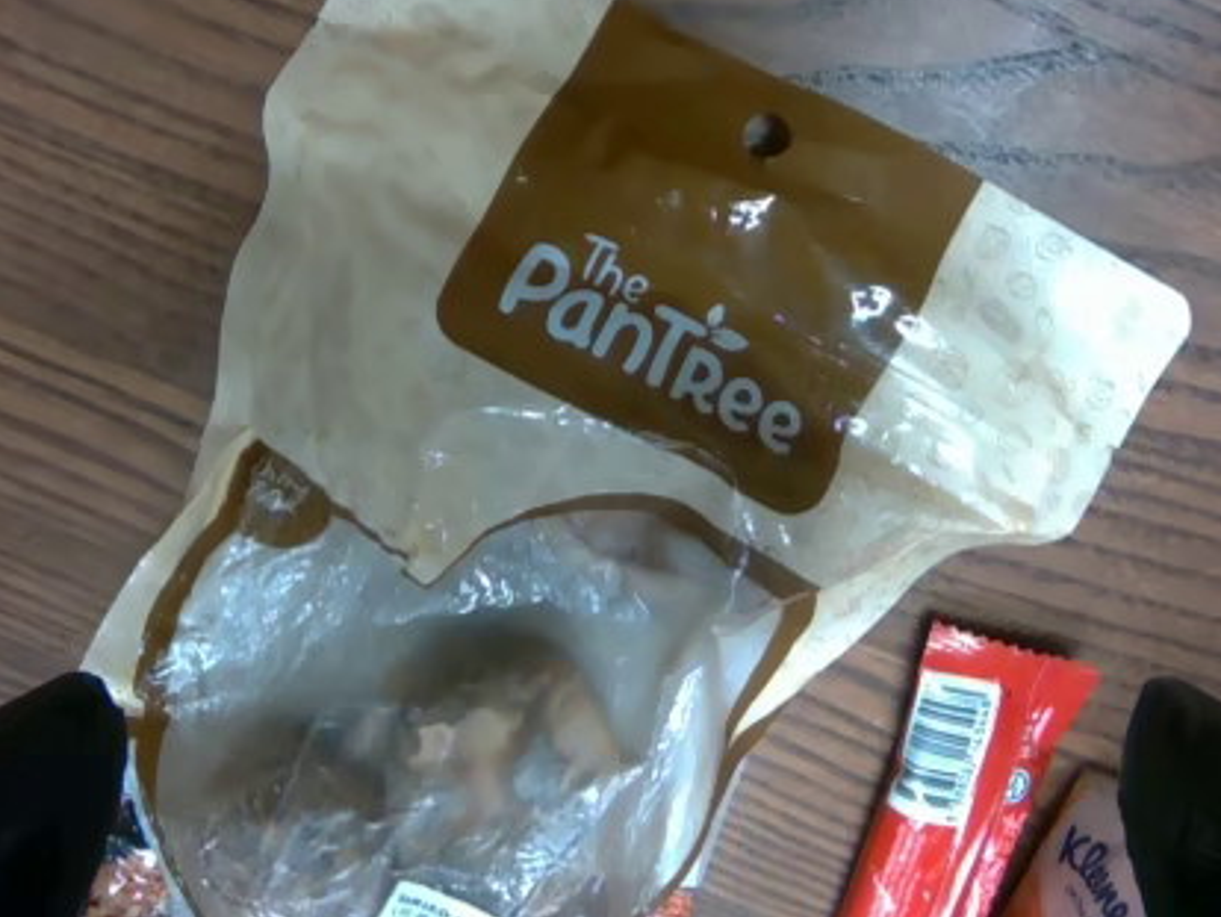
Measured across, the printed barcode located at (x=957, y=700) comes to 1.5 cm.
